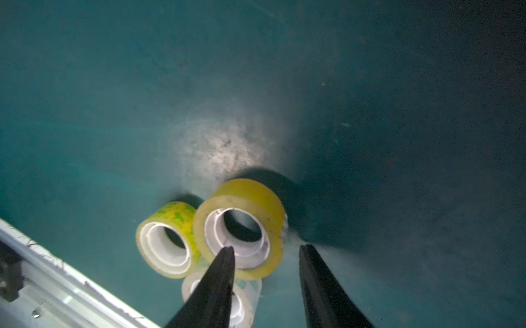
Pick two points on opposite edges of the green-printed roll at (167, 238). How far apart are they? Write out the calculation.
True size ≈ 4.3 cm
Edge pixels: (162, 206), (175, 278)
Apparent size = √((175 - 162)² + (278 - 206)²) = 73 px
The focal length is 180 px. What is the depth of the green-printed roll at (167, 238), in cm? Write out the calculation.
Distance = focal length · true size / apparent size = 180 · 4.3 / 73 = 10.6 cm
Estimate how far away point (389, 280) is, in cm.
9.9
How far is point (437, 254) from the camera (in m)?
0.090
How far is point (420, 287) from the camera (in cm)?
9.7
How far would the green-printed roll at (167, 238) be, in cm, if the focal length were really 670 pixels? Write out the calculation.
Distance = focal length · true size / apparent size = 670 · 4.3 / 73 = 39.5 cm
